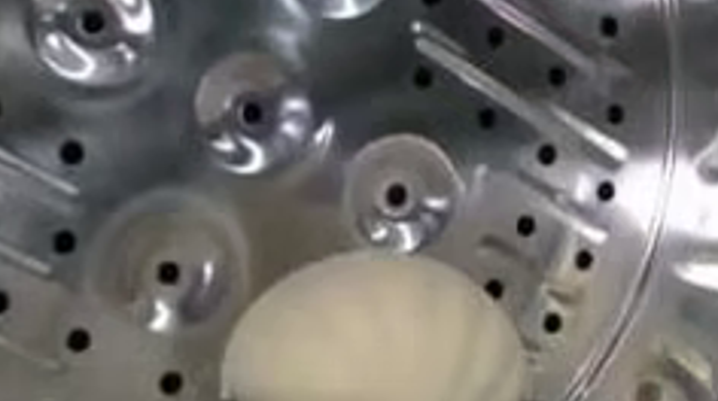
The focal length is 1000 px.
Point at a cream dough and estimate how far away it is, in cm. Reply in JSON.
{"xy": [372, 366], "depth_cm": 22.5}
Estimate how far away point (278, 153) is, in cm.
29.3
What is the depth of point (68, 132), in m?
0.28
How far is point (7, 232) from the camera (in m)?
0.28
